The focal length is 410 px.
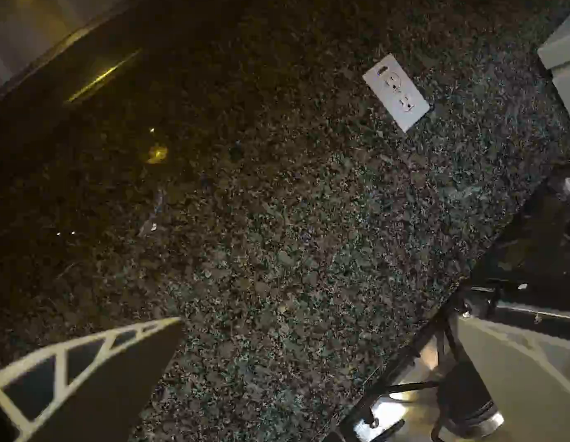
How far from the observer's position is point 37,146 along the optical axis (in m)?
0.487

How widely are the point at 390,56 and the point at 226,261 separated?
410 mm

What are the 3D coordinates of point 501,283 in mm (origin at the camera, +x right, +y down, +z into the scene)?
(290, 86, 509)

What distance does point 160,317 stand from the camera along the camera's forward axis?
0.527m

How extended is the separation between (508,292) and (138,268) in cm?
48.1

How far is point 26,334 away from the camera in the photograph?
48.3 cm

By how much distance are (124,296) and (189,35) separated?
1.162ft

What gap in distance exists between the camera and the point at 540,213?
0.583 meters

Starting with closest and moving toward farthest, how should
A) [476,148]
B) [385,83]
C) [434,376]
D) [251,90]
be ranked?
[434,376]
[251,90]
[385,83]
[476,148]

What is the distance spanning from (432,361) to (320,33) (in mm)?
496

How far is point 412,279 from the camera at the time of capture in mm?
626

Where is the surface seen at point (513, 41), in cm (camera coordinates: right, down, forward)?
(43.2, -34.2, 69.3)

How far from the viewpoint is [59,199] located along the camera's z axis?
496mm

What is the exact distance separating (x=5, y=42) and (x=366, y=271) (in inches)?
21.52

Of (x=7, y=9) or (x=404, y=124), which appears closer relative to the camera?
(x=7, y=9)

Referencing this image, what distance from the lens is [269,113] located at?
22.33 inches

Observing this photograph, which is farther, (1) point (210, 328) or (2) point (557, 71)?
(2) point (557, 71)

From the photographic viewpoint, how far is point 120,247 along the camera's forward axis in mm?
515

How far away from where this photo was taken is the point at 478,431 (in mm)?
384

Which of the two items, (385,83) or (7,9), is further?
(385,83)

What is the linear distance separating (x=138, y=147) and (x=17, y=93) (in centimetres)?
15.2

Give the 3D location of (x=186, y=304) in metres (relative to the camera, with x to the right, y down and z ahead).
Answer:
(-0.131, 0.110, 0.536)

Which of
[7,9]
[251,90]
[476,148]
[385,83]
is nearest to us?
[7,9]
